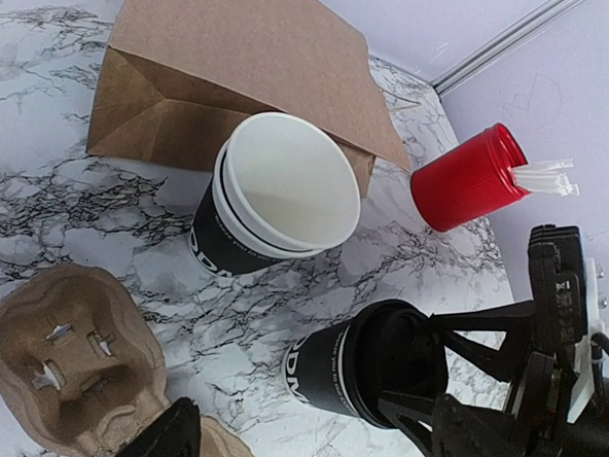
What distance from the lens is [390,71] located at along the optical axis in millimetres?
606

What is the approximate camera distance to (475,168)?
1.327ft

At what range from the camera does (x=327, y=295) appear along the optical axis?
0.337 m

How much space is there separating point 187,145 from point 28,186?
0.140 metres

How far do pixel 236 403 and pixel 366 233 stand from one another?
0.240 meters

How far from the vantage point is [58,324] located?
7.31 inches

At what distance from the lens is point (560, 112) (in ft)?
1.783

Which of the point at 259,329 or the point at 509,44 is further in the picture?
the point at 509,44

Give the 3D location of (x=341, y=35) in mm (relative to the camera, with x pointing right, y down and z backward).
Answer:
(44, -236, -380)

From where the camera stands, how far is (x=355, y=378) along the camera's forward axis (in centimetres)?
19.0

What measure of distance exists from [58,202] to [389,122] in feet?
1.085

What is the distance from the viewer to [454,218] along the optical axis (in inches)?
18.25

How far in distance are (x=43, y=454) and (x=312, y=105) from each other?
1.103 feet

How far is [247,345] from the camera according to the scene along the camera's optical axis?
27.3cm

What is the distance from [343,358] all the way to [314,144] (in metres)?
0.135

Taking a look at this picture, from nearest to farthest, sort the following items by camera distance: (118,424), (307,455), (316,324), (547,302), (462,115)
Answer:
(547,302)
(118,424)
(307,455)
(316,324)
(462,115)

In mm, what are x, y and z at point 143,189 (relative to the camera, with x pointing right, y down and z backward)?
(-135, -33, -269)

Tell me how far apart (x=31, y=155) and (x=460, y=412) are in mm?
318

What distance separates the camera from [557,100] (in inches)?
21.45

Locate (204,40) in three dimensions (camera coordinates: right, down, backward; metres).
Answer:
(-0.071, -0.133, -0.215)

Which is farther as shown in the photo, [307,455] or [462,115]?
[462,115]

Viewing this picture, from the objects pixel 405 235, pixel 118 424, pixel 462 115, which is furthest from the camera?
pixel 462 115

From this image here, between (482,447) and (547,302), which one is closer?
(482,447)
